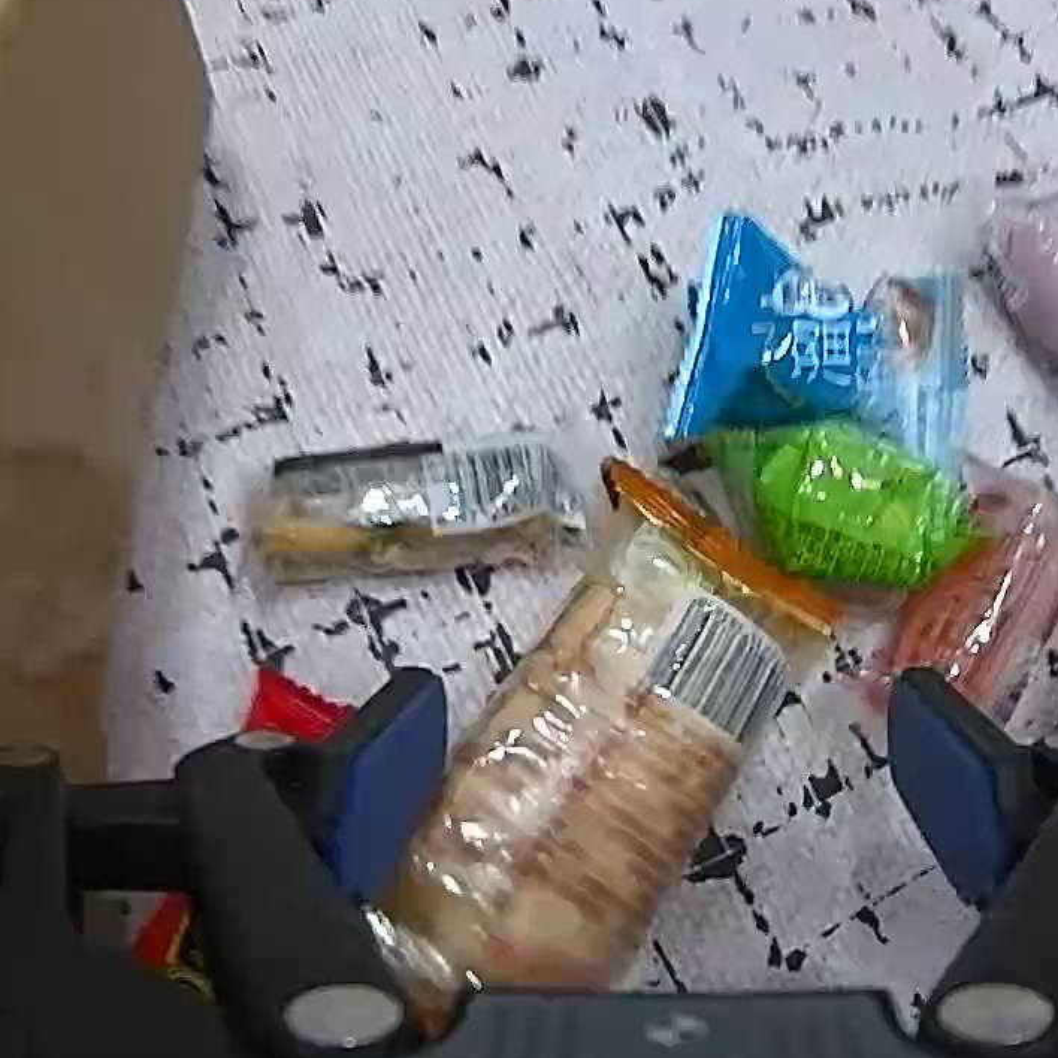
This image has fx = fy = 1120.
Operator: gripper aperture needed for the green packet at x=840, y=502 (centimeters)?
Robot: roughly 2.9 cm
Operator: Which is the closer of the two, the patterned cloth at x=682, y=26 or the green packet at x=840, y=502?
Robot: the green packet
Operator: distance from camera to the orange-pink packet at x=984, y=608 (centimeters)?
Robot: roughly 19.4 cm
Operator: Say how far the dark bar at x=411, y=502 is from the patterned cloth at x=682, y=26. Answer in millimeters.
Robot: roughly 146 mm
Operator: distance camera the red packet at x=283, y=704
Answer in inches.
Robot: roughly 6.6 in
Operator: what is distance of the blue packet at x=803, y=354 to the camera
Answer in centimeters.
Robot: roughly 20.3 cm
